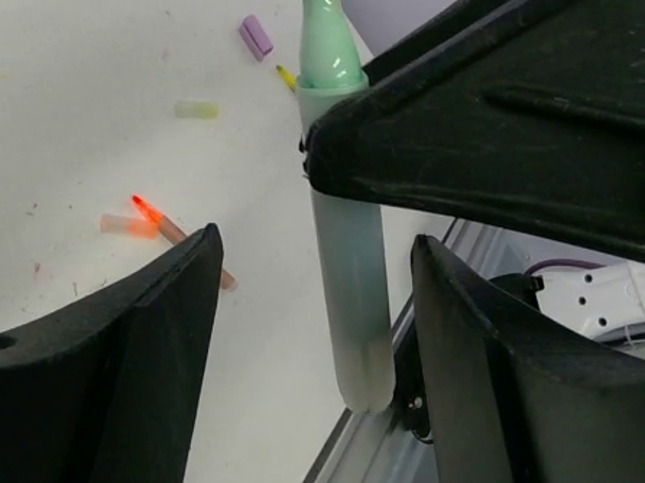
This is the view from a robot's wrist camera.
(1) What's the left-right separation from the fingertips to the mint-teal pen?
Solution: right 0.3 inches
